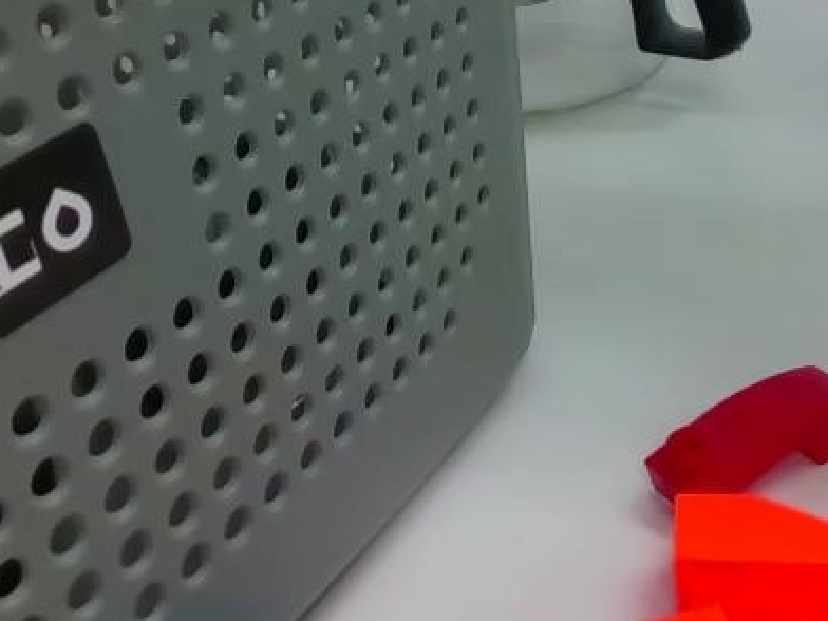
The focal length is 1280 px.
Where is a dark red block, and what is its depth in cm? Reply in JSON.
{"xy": [757, 431], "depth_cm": 27.2}
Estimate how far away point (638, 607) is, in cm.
24.7
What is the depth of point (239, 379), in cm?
21.6
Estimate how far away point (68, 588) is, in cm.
19.1
